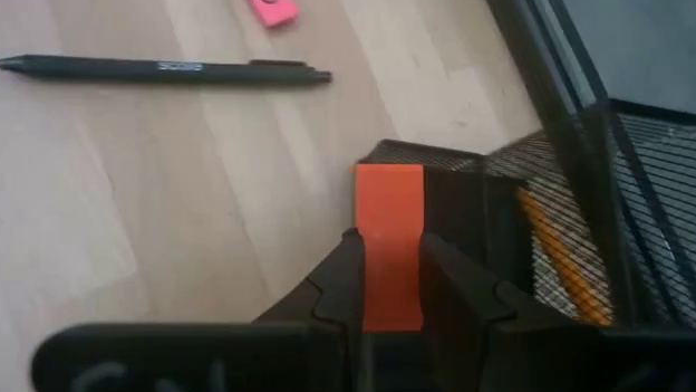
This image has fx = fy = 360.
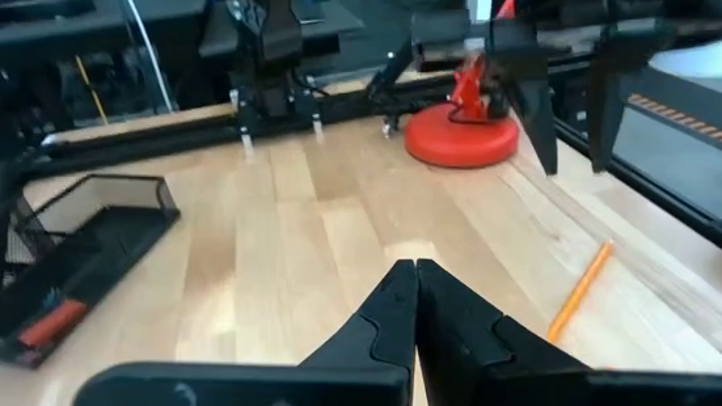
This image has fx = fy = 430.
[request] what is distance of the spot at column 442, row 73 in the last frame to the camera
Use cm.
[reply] about 73.8 cm
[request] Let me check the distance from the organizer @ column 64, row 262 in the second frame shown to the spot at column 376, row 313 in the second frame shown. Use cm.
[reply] about 41.0 cm
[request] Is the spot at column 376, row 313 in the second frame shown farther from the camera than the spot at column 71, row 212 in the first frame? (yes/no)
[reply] no
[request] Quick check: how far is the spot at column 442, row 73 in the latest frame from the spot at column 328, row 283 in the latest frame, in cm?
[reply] about 49.8 cm
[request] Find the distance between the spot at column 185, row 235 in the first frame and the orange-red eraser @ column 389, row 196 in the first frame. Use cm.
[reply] about 10.6 cm
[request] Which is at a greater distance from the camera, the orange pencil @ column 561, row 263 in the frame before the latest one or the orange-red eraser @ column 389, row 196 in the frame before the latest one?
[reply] the orange pencil
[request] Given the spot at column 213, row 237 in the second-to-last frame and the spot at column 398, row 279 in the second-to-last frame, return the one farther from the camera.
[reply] the spot at column 213, row 237 in the second-to-last frame
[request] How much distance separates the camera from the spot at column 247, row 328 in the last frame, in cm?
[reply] about 34.2 cm
